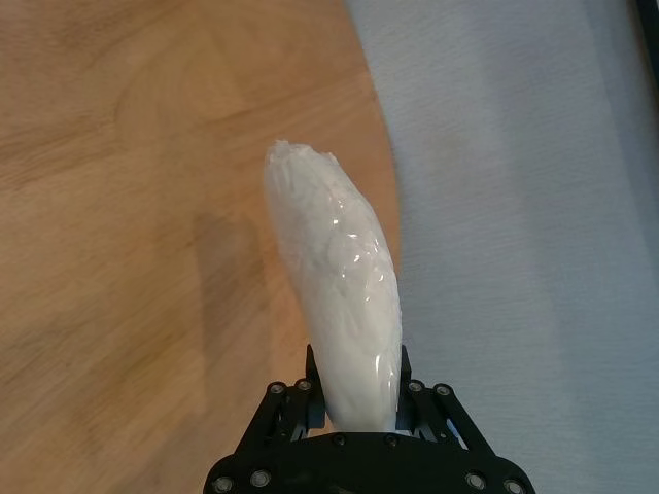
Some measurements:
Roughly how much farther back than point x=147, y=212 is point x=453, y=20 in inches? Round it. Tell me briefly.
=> Looks like 8 inches.
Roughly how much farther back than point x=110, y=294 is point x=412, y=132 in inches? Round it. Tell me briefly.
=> Looks like 11 inches.
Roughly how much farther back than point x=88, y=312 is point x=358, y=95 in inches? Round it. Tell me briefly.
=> Looks like 10 inches.
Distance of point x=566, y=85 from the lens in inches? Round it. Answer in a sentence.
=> I'd estimate 15 inches.
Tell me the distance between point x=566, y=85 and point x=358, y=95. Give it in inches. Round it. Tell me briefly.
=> Estimated: 8 inches.
